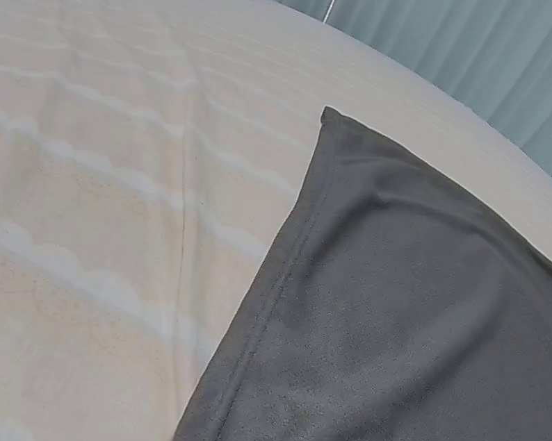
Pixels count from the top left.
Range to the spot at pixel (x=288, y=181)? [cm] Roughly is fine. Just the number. 28
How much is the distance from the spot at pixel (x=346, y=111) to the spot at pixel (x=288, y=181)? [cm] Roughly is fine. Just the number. 24
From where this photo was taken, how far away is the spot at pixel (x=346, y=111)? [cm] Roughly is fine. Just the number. 47
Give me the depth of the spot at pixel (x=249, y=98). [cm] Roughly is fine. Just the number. 37
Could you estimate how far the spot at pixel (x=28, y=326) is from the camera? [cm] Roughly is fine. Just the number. 12
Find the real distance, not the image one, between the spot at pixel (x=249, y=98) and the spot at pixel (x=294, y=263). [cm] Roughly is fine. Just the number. 22
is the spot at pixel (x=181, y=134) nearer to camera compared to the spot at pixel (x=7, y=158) No.
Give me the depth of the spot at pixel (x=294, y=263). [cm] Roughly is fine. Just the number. 20
